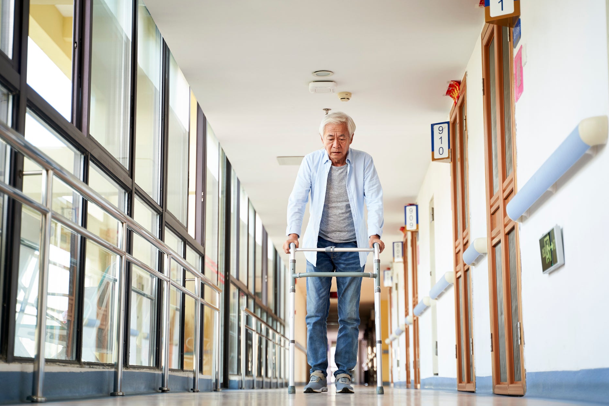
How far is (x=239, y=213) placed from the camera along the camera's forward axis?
9117mm

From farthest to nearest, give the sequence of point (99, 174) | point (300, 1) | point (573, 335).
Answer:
point (300, 1), point (99, 174), point (573, 335)

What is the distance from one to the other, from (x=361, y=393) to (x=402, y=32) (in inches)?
102

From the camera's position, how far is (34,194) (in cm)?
235

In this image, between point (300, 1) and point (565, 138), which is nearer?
point (565, 138)

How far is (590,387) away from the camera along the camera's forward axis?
2.13 m

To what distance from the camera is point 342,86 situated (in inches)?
227

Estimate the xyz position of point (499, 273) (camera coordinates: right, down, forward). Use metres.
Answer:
(1.24, 0.45, 4.22)

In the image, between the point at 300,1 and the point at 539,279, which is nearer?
the point at 539,279

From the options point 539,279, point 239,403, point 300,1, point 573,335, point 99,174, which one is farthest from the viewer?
point 300,1

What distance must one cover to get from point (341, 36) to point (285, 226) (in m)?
7.49

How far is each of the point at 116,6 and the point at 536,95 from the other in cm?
247

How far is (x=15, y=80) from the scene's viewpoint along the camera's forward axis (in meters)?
2.51

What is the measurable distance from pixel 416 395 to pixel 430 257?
5.28m

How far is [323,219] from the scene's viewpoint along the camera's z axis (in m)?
3.36

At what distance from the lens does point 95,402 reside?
2.18 m

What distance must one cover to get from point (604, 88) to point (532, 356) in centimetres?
157

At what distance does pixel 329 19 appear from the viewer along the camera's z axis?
4.54 meters

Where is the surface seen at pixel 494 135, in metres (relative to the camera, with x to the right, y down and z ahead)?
(1.25, -0.44, 4.37)

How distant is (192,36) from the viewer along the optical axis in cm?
479

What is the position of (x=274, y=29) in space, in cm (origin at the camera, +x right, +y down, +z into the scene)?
(-21, -123, 468)

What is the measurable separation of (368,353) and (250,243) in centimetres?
2009

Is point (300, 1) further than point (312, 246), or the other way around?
point (300, 1)
